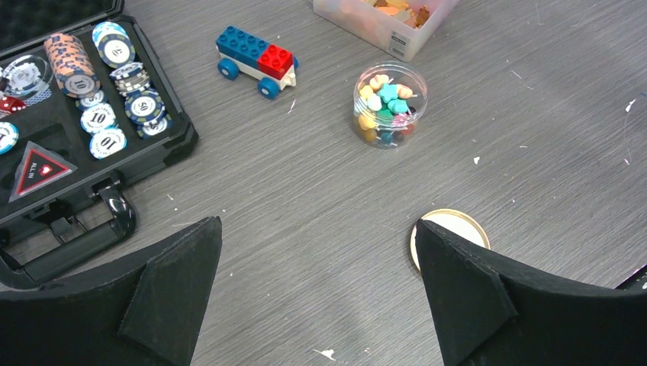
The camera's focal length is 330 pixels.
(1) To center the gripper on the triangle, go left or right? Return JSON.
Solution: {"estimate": "left"}
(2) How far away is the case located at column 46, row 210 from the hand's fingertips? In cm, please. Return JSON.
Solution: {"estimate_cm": 32.8}
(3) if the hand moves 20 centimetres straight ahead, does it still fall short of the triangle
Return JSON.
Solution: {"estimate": false}
